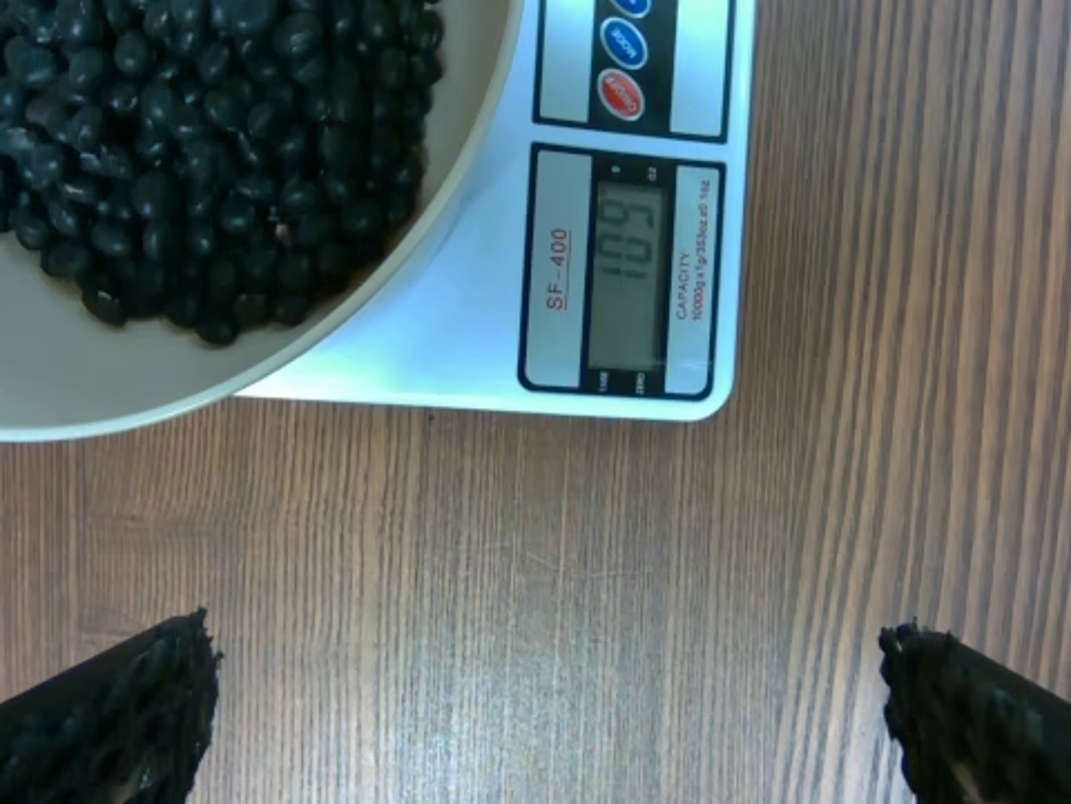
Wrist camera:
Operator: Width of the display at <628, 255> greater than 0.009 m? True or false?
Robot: true
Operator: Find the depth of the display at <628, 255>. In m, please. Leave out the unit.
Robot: 0.20
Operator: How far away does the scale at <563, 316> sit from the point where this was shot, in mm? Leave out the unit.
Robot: 200
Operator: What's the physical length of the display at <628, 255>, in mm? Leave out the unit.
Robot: 51
